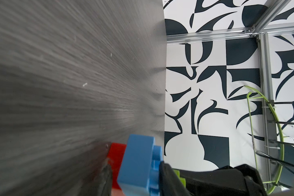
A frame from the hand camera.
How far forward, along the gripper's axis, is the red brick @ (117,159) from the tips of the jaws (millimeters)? That'd be 12 millimeters.
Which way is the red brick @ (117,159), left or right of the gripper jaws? The red brick @ (117,159)? left.
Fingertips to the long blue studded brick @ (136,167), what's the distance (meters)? 0.013 meters from the fingertips.
